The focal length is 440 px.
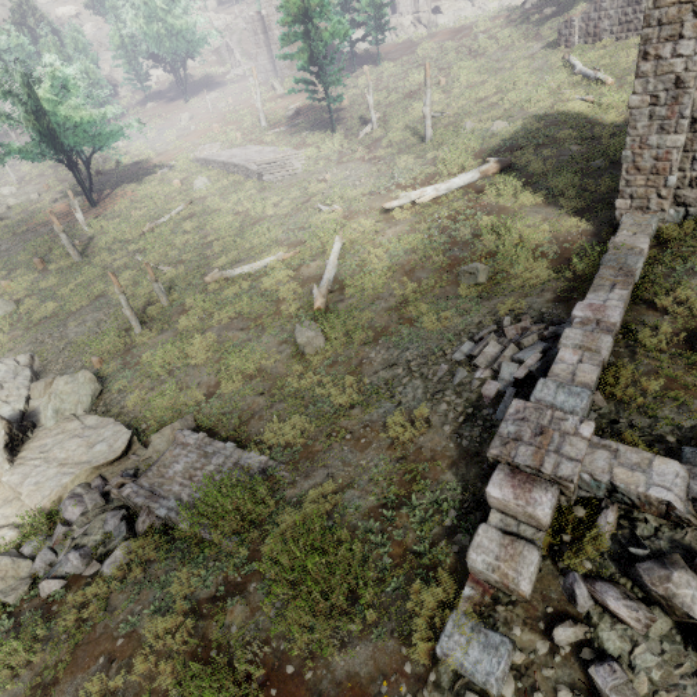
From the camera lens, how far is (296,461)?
9.47 meters

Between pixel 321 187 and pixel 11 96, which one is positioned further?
pixel 11 96

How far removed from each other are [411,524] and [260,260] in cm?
1303

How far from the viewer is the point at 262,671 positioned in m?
6.33

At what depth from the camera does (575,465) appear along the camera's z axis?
6.10m

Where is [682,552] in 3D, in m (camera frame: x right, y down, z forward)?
(4.24, 2.59, 5.30)

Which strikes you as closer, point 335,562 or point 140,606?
point 335,562

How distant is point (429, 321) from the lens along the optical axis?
40.6ft

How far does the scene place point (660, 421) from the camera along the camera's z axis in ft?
23.1

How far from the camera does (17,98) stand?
1172 inches

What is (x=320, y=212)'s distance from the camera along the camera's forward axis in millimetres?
21099

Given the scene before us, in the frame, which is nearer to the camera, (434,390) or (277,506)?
(277,506)

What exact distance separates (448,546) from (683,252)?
31.2ft

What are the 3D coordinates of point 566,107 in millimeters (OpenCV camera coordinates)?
(10314, -11350, 20504)

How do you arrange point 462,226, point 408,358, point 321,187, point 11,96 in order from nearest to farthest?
point 408,358 → point 462,226 → point 321,187 → point 11,96

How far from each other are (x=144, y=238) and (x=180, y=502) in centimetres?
2051

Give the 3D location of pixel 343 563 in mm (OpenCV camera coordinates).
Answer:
(-55, 3307, 6736)

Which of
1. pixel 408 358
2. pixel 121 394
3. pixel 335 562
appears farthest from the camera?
pixel 121 394

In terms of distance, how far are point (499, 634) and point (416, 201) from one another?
15.2 metres

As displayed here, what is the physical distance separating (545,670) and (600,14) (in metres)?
35.0

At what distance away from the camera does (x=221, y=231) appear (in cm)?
2438

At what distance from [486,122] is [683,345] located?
19.4 metres

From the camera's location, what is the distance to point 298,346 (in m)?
13.3
